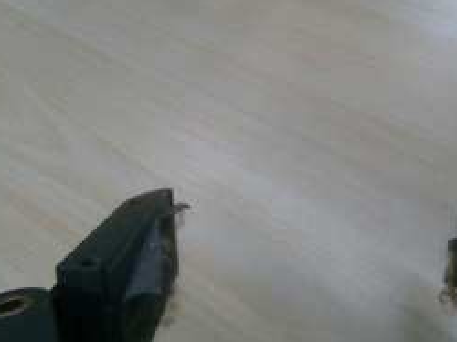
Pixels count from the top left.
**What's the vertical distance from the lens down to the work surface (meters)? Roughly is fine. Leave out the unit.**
0.13

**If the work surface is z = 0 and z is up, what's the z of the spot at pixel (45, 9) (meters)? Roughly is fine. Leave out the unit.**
0.00

